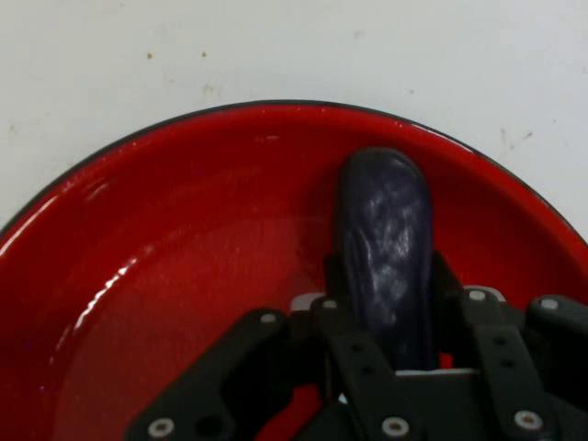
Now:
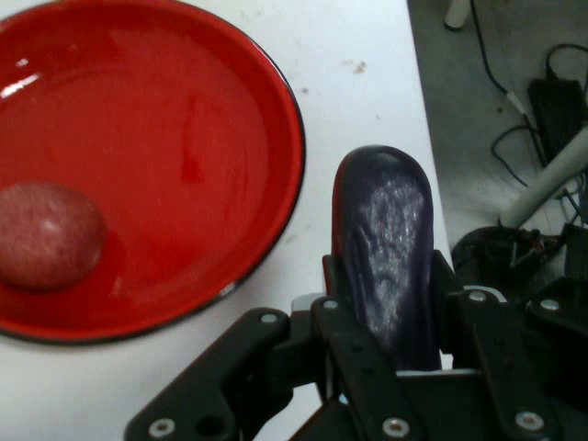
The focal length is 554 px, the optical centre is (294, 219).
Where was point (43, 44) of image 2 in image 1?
[180, 189]
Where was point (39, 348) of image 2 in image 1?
out of view
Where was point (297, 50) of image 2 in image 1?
out of view
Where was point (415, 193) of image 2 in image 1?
moved
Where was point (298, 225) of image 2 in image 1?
out of view
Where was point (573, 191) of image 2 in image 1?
out of view
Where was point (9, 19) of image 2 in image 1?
[129, 152]
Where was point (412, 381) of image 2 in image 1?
on the gripper
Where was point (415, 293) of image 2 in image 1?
moved
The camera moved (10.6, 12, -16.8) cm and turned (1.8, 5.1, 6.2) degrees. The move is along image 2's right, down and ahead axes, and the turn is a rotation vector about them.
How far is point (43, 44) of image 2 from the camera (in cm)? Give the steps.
Match in image 1: (180, 189)
Lens distortion: small
With the camera's turn undone = (180, 189) rotated by (-1.8, -5.1, -6.2) degrees = (126, 221)
Parallax in y = 221 - 44 = 177 px
Pixels from centre = 221 - 219 = 2 px
Depth = (focal length · move down - pixels from centre · move ahead) / parallax = (554 · 12 - 2 · (-16.8)) / 177 = (6648 - (-33.6)) / 177 = 6681.6 / 177 = 37.7 cm
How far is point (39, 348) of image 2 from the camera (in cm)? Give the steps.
Match in image 1: out of view, so can't triangulate
Depth ≈ 32.8 cm
